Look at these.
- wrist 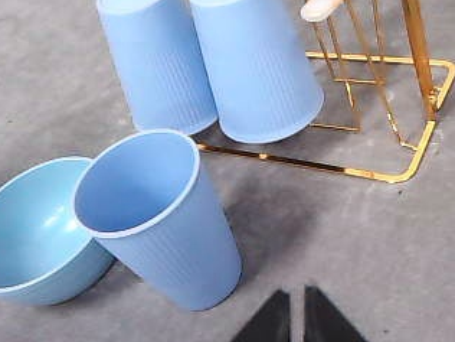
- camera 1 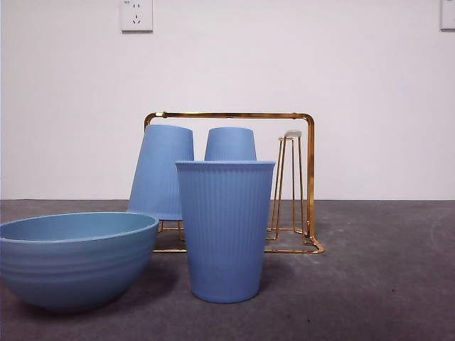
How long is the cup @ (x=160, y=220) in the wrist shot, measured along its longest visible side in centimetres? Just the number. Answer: 12.0
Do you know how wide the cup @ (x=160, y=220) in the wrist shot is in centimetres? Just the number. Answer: 7.2
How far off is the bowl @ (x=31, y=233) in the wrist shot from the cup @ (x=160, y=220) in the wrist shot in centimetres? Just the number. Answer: 20.8
